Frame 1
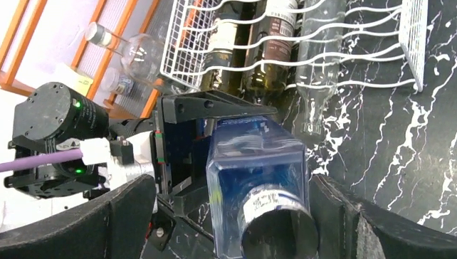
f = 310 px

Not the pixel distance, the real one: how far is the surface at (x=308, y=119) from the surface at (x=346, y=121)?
approx. 59 mm
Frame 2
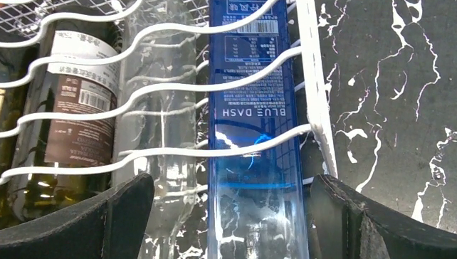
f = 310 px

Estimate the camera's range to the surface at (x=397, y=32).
approx. 266 mm
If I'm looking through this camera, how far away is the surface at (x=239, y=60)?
approx. 215 mm
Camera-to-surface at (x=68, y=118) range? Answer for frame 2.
approx. 257 mm
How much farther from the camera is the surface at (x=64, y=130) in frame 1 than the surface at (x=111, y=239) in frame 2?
164 mm
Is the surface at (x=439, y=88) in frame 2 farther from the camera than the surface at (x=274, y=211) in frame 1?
yes
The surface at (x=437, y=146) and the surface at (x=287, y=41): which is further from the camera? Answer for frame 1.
the surface at (x=287, y=41)
